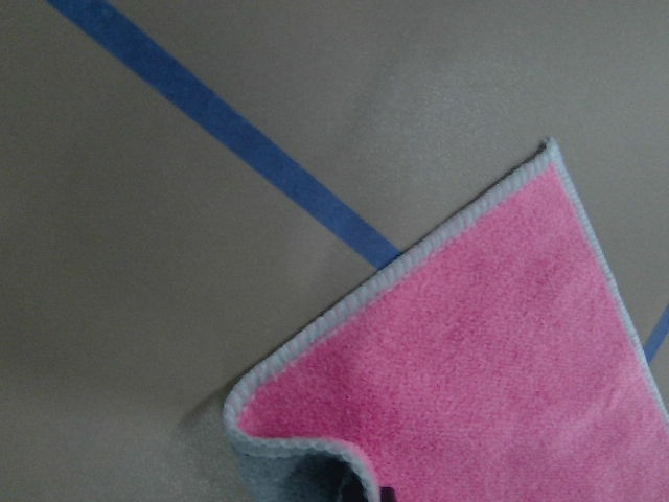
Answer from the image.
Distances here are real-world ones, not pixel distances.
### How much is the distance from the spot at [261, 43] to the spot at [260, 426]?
4.7 inches.

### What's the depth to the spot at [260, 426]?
6.3 inches.

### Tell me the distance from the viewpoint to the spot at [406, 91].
6.5 inches.

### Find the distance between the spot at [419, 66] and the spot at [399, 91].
0.5 inches.

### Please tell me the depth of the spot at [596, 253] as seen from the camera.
8.2 inches.

